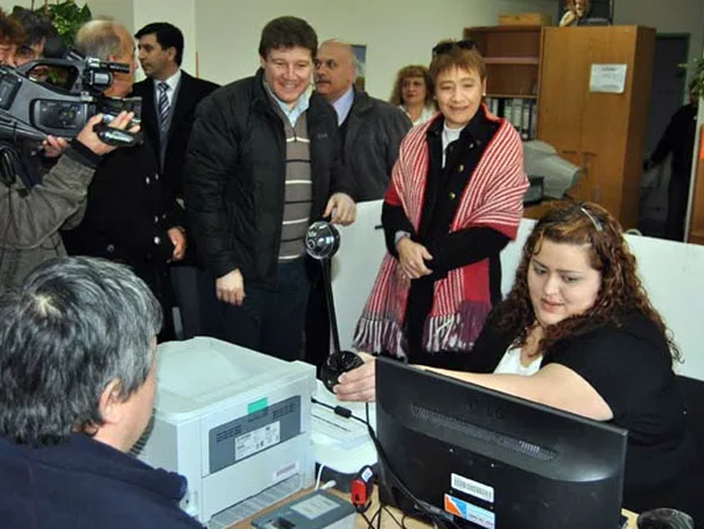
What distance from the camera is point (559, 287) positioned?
69.2 inches

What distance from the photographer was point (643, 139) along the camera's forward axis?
6.76 meters

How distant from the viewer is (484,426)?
1.25 m

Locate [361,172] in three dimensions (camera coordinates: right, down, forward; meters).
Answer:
(0.04, -0.39, 3.53)

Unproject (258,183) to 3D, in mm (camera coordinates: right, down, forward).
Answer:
(-305, -265, 2702)

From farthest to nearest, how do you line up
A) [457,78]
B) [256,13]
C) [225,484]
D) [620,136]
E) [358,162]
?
[620,136], [256,13], [358,162], [457,78], [225,484]

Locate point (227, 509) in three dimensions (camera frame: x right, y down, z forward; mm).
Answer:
(-238, 470, 1591)

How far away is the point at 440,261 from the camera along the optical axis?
2.54m

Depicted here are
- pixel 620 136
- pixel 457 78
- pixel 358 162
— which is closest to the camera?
pixel 457 78

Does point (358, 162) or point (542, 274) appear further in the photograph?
point (358, 162)

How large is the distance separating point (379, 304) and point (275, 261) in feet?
1.24

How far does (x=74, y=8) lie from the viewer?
3.72 metres

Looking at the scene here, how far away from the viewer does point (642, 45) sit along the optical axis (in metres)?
6.38

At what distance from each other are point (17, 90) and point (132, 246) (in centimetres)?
69

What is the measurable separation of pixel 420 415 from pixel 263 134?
157 cm

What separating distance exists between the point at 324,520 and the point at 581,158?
5708 millimetres

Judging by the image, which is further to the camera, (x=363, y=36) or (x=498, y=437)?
(x=363, y=36)

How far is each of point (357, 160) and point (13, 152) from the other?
1.66m

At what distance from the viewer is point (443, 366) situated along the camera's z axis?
2.62 m

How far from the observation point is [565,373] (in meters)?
1.58

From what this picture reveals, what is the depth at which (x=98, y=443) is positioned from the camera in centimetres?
105

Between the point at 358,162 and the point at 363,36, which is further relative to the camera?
the point at 363,36

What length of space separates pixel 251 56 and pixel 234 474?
4.19m
